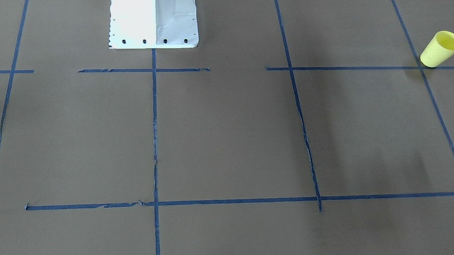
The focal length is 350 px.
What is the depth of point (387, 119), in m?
0.964
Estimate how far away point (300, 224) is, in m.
0.827
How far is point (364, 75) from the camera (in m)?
1.017
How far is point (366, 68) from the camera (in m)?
1.031
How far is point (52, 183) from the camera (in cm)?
84.5
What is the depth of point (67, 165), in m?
0.865
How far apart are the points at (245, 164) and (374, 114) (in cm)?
40.7
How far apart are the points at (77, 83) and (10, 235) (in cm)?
43.5
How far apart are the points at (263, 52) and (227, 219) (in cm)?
53.1
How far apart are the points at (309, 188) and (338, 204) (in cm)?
7.6
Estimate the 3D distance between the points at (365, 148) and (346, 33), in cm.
39.7
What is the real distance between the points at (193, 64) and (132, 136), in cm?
29.0
